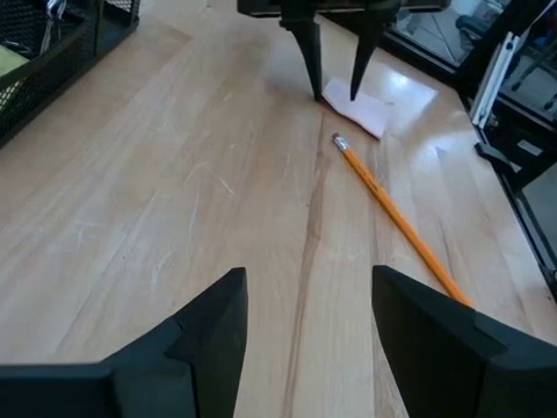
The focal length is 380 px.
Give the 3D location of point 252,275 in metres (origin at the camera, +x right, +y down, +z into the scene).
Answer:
(-0.014, 0.035, 0.196)

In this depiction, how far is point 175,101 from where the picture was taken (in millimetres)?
267

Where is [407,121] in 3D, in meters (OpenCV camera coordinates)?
(0.148, -0.100, 0.434)

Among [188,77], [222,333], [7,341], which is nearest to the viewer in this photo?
[222,333]

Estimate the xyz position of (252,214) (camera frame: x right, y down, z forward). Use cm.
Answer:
(-1.6, 0.3, 22.6)

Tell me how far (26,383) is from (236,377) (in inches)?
2.36

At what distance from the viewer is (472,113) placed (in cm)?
54.8

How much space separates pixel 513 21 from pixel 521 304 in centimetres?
45.8

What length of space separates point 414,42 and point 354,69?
343 mm

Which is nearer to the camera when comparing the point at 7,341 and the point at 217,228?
the point at 7,341

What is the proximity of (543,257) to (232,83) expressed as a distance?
12.88 inches

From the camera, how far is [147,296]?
0.164 meters

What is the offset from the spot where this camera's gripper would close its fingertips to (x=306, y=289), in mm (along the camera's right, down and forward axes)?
(7, 24, 96)

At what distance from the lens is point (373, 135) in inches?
14.52

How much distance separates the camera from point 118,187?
19.6 cm

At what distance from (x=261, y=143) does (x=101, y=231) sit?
13.9 cm

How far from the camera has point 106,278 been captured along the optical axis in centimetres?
16.1

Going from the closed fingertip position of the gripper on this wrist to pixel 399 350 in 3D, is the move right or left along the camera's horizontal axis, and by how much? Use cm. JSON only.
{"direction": "right", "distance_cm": 2.0}

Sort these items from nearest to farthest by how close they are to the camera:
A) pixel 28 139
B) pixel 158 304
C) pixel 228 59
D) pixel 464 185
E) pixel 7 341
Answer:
pixel 7 341 → pixel 158 304 → pixel 28 139 → pixel 228 59 → pixel 464 185

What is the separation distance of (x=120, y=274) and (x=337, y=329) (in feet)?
0.364

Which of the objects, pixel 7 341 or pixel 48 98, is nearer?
pixel 7 341

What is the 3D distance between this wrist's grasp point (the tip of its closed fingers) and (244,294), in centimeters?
2.3

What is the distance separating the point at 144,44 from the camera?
0.300m

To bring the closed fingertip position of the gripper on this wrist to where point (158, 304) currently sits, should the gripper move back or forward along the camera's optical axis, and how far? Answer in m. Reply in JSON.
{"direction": "forward", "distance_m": 0.054}

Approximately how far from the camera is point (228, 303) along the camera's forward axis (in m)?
0.080

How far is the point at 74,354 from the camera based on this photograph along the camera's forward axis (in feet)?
0.449
